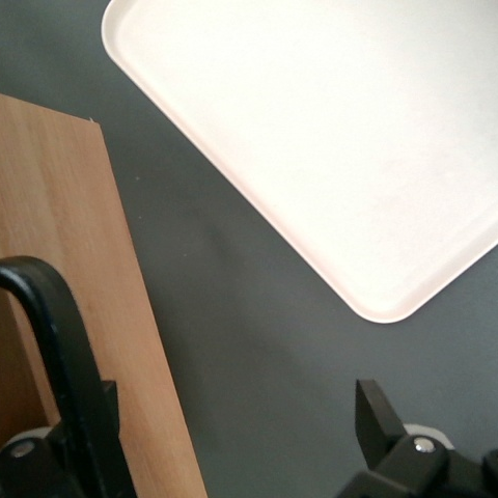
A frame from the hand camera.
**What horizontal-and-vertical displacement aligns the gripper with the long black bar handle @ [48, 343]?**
left 0.045 m, then up 0.035 m

